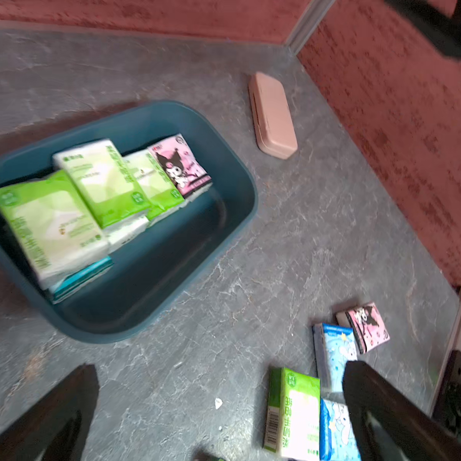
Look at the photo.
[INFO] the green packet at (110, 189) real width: 5 cm
